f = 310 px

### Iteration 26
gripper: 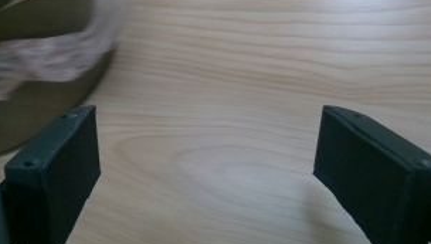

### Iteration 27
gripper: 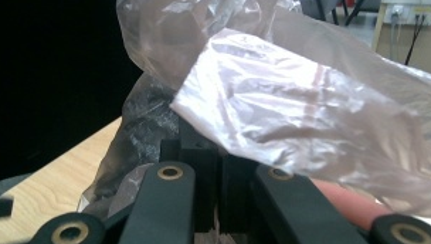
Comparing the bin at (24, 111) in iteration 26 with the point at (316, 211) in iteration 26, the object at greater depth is the bin at (24, 111) in iteration 26.
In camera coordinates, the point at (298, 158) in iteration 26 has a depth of 0.137 m.
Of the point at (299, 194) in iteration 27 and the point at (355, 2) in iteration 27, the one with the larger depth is the point at (355, 2) in iteration 27.
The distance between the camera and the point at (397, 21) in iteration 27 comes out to 1.436 m.
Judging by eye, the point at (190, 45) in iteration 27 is 0.118 m from the camera.
